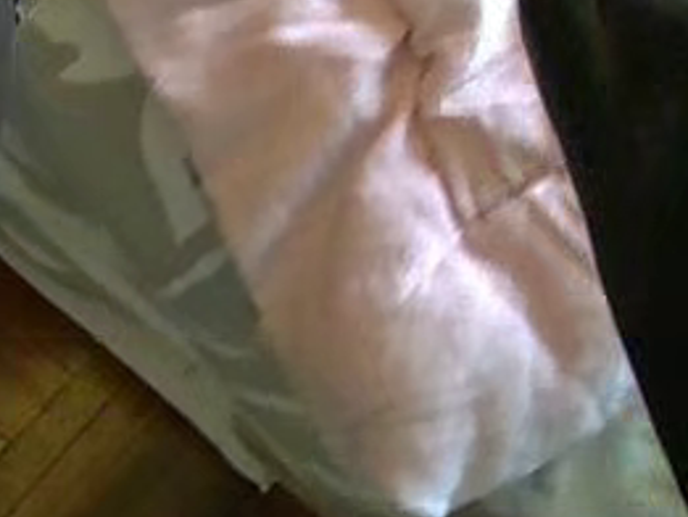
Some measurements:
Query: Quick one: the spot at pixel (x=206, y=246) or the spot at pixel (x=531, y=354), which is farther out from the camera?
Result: the spot at pixel (x=206, y=246)
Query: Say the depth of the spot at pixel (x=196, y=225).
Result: roughly 0.231 m
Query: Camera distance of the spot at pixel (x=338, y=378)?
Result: roughly 0.195 m
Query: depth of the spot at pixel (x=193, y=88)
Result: roughly 0.197 m
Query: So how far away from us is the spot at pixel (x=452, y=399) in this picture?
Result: roughly 0.190 m
